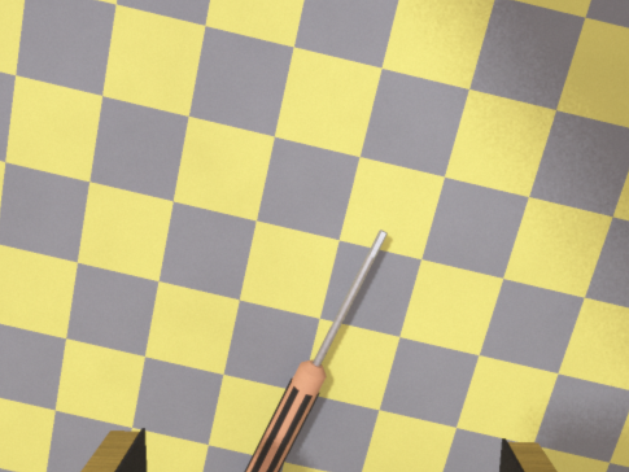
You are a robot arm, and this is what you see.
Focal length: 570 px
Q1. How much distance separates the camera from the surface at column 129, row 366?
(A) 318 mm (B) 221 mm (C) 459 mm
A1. (B) 221 mm

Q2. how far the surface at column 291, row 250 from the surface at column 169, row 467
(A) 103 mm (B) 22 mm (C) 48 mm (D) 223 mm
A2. (A) 103 mm

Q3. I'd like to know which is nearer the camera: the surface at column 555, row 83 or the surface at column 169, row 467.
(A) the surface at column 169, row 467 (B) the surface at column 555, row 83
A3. (B) the surface at column 555, row 83

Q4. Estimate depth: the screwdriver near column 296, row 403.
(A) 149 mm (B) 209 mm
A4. (B) 209 mm

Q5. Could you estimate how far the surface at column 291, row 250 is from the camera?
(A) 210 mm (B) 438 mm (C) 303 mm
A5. (A) 210 mm

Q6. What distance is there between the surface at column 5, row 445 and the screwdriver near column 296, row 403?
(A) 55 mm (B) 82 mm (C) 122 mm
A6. (C) 122 mm

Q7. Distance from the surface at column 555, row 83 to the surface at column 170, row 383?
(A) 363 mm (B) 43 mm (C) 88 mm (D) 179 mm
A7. (D) 179 mm

